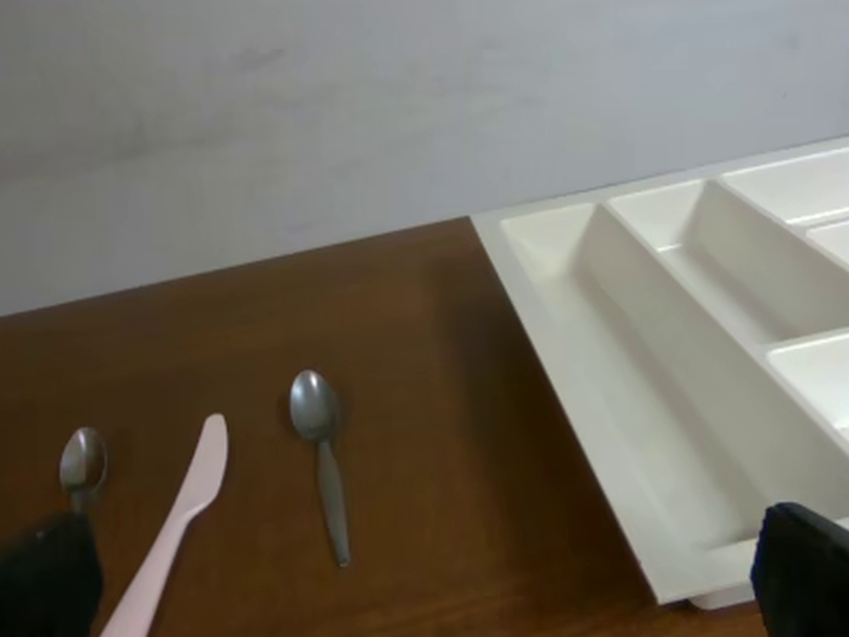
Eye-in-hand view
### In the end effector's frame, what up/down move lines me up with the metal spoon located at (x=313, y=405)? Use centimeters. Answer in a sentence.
You'd move 15.7 centimetres down.

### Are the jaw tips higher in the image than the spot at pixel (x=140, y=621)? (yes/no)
Yes.

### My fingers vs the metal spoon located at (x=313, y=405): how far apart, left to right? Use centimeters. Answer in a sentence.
My estimate is 6.8 centimetres to the left.

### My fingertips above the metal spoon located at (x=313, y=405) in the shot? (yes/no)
No.

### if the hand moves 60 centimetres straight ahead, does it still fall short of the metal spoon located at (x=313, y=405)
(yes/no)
No

